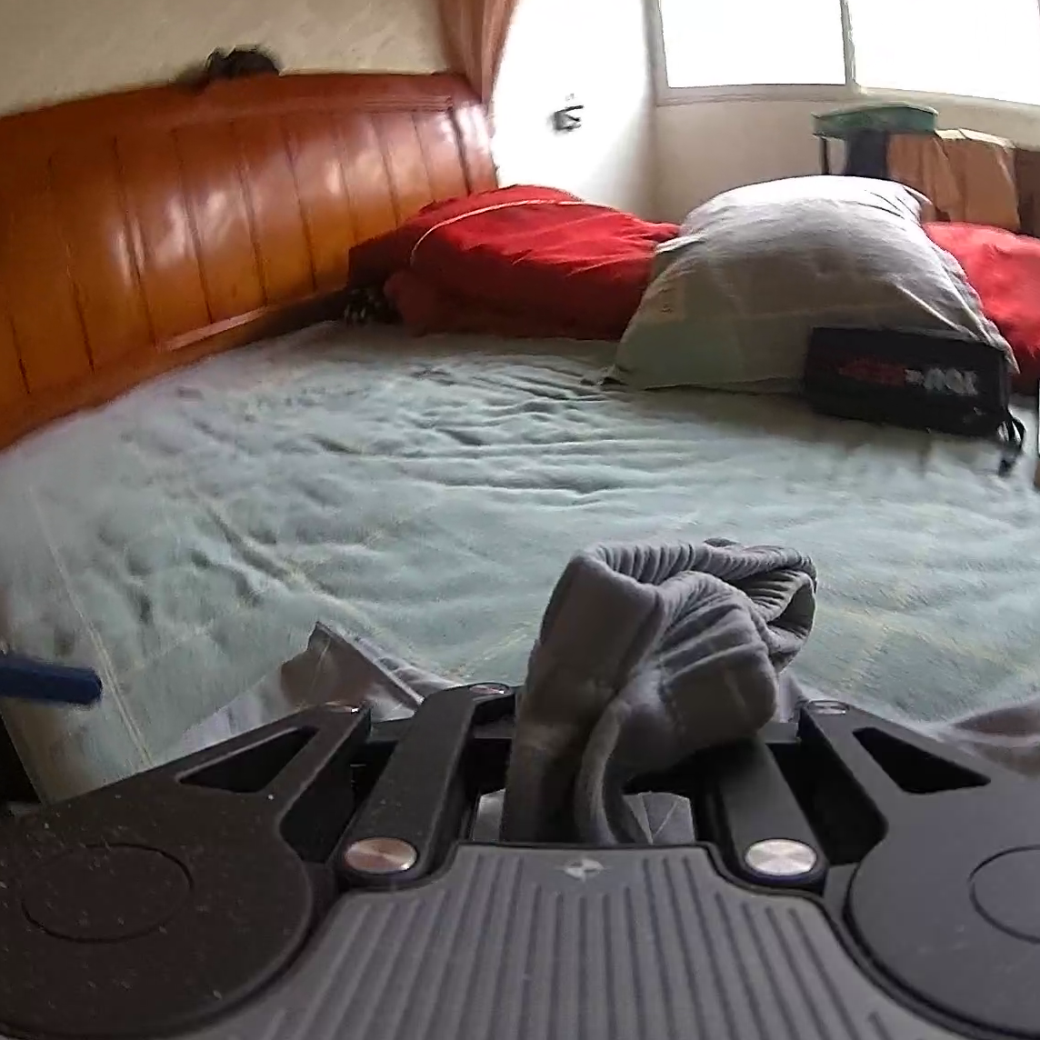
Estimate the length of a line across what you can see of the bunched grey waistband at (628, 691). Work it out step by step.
Physical span: about 3.3 cm
Edges: (526, 675), (774, 714)
Span in the image = sqrt((774 - 526)^2 + (714 - 675)^2) = 251 px
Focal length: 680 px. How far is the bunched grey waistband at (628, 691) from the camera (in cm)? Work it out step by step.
Distance = focal length * physical span / span in the image = 680 * 3.3 / 251 = 8.9 cm
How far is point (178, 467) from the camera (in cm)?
60.1
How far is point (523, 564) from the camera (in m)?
0.418
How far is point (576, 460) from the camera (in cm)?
56.8
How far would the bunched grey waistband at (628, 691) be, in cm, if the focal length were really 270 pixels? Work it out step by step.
Distance = focal length * physical span / span in the image = 270 * 3.3 / 251 = 3.5 cm
